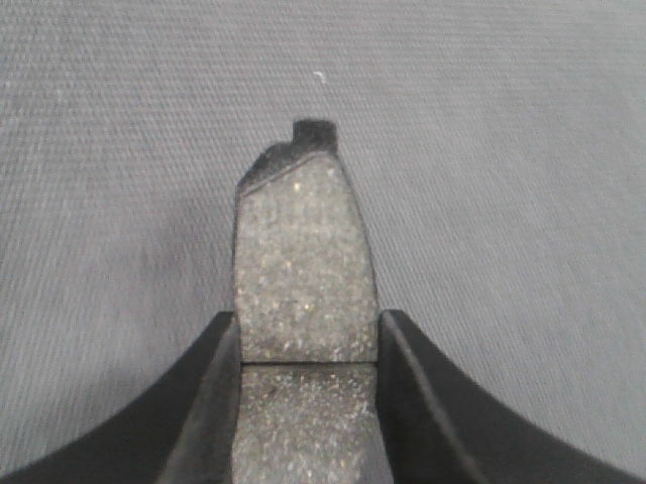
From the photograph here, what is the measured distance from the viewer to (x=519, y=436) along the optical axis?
0.07m

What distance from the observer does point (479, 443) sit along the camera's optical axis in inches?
2.65

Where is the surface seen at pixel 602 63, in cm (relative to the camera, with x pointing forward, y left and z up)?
(19.7, -11.4, 6.2)

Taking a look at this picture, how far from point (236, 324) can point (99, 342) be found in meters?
0.05

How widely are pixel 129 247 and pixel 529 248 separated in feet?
0.44

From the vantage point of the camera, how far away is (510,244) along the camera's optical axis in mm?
177

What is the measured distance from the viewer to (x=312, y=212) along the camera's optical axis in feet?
0.39

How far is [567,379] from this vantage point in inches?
7.04

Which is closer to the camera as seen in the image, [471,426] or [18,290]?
[471,426]

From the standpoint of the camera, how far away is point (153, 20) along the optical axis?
0.15 metres

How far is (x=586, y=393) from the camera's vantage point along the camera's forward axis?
18.1cm

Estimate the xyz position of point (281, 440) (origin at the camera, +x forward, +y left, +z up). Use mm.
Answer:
(107, 7, -47)

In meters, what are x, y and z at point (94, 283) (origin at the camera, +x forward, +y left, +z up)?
(0.136, 0.059, -0.017)

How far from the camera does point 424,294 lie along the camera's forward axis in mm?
165

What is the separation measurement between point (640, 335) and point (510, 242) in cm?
6.6

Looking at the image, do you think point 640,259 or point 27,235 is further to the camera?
point 640,259

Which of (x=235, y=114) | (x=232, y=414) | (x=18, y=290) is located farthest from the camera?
(x=235, y=114)

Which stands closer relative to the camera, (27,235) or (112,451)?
(112,451)

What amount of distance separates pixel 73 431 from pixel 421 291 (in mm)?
109

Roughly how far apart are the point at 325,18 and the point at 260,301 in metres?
0.10

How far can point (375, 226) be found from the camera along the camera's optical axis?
16.3 cm

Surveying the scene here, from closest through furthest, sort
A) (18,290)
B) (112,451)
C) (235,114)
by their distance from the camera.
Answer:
(112,451) < (18,290) < (235,114)
